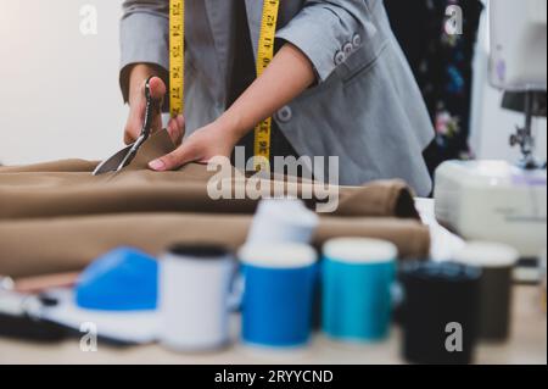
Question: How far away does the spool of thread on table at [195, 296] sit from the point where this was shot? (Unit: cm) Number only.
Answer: 53.1

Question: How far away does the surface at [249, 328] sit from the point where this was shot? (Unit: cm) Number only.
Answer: 54.6

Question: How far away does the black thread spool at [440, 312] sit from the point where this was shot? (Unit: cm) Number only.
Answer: 53.0

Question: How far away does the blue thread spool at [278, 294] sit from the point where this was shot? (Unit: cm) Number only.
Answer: 53.8

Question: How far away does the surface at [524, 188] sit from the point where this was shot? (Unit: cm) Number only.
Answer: 65.3

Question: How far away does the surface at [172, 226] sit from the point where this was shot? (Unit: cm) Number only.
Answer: 59.6

